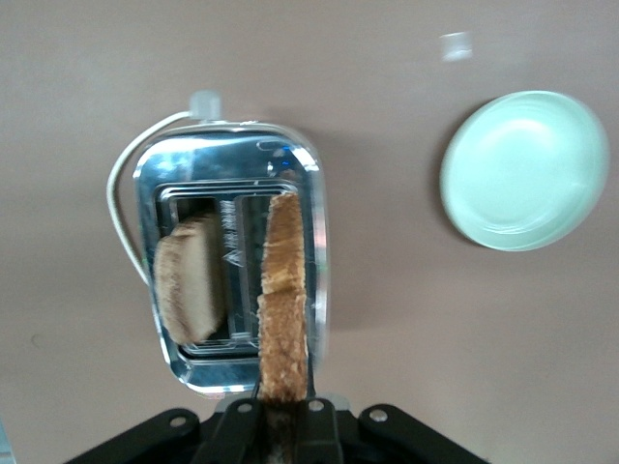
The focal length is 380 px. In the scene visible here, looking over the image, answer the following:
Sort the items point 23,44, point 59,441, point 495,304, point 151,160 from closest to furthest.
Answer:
point 151,160, point 23,44, point 495,304, point 59,441

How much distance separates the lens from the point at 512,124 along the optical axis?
457 mm

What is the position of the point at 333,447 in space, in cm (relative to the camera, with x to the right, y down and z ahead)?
(0.5, 5.1, 9.0)

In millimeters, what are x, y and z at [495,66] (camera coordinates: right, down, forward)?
(220, -204, 447)

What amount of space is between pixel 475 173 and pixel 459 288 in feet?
0.538

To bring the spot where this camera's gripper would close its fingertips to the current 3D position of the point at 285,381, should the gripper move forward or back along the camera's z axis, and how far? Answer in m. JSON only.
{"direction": "back", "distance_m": 0.041}

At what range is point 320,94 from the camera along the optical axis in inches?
17.68

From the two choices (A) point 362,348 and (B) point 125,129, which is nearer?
(B) point 125,129

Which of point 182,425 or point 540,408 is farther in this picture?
point 540,408

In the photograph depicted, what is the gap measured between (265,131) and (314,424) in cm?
22.7

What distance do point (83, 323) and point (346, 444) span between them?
53.7cm

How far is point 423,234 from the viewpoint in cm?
50.5

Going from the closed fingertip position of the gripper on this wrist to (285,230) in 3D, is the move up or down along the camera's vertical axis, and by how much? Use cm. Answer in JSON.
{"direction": "up", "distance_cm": 6.5}

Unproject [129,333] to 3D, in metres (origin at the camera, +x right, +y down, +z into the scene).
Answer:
(-0.261, 0.140, 0.531)

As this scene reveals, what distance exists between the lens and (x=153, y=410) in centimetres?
57.3

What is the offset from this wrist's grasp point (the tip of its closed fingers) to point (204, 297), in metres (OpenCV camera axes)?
(-0.080, -0.011, 0.149)

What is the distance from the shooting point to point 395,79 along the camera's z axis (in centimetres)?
44.7

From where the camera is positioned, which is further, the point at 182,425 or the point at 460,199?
the point at 460,199

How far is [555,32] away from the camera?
0.439m

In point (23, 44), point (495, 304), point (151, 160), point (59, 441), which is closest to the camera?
point (151, 160)

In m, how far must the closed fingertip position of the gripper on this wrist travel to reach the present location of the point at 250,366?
0.197

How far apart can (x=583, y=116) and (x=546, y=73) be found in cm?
6.8

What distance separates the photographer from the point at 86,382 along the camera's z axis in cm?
55.3

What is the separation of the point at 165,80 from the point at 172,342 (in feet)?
0.985

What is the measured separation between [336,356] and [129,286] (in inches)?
12.19

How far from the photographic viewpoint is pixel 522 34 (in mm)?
438

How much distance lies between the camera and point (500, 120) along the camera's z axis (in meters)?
0.454
